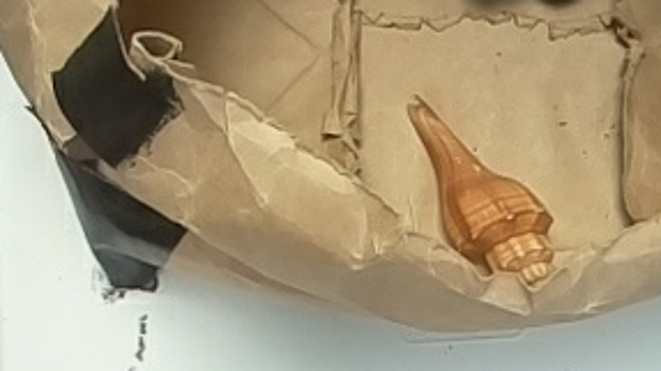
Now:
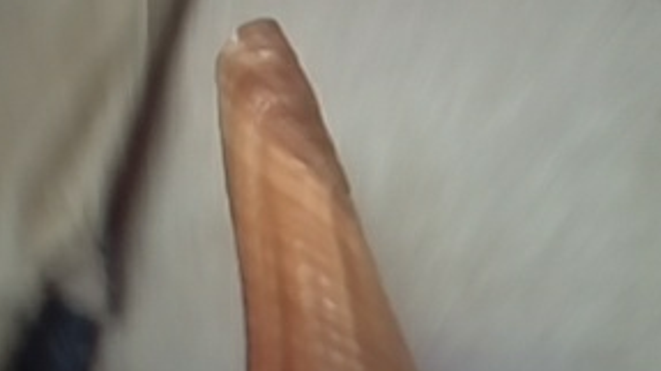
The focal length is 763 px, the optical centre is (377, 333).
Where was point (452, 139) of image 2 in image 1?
[441, 79]
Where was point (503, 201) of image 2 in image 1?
[459, 92]
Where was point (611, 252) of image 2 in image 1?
[492, 98]
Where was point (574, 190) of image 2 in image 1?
[478, 84]
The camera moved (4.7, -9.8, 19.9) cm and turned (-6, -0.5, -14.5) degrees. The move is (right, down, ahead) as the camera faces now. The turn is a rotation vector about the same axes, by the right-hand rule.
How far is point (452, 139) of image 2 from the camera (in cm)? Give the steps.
Match in image 1: (441, 79)
Lens distortion: small
Without the rotation = (441, 79) rotated by (6, 0.5, 14.5) degrees = (525, 14)
Parallax in y = 14 − 139 = -125 px
Pixels from centre = 14 − 333 = -319 px
Depth = (focal length × move down − pixels from centre × move ahead) / parallax = (763 × (-9.8) − (-319) × 19.9) / (-125) = (-7477.4 − (-6348.1)) / (-125) = -1129.3 / (-125) = 9.0 cm
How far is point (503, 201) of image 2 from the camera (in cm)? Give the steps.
Match in image 1: (459, 92)
Lens distortion: small
Without the rotation = (459, 92) rotated by (6, 0.5, 14.5) degrees = (539, 32)
Parallax in y = 32 − 201 = -169 px
Pixels from centre = 32 − 333 = -301 px
Depth = (focal length × move down − pixels from centre × move ahead) / parallax = (763 × (-9.8) − (-301) × 19.9) / (-169) = (-7477.4 − (-5989.9)) / (-169) = -1487.5 / (-169) = 8.8 cm
